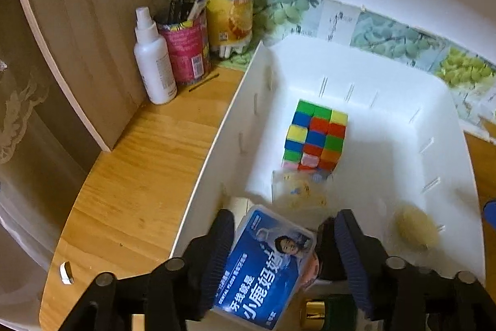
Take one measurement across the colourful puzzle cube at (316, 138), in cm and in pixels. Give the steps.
True span ≈ 5.4 cm
Endpoints: (287, 133), (343, 144)
Apparent span = sqrt((343 - 287)^2 + (144 - 133)^2) = 57 px
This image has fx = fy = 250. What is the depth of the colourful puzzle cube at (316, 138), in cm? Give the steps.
Depth = focal length * true span / apparent span = 250 * 5.4 / 57 = 23.7 cm
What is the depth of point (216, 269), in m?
0.086
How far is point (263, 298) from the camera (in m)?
0.153
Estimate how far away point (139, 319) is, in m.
0.167
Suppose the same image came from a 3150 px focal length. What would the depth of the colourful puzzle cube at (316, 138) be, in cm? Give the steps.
Depth = focal length * true span / apparent span = 3150 * 5.4 / 57 = 298.4 cm
